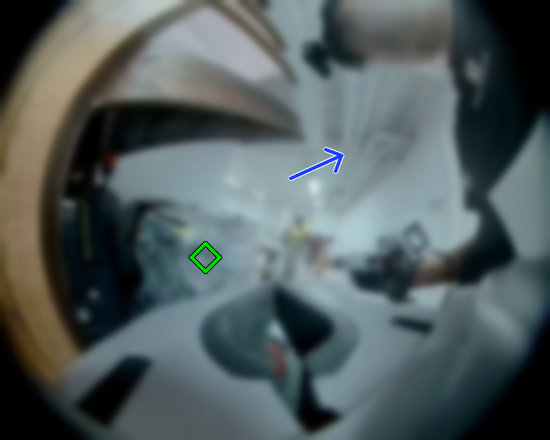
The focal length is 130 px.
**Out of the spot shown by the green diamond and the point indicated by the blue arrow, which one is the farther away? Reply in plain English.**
That would be the point indicated by the blue arrow.

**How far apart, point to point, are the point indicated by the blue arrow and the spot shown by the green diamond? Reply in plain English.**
Roughly 2.29 m in a straight line.

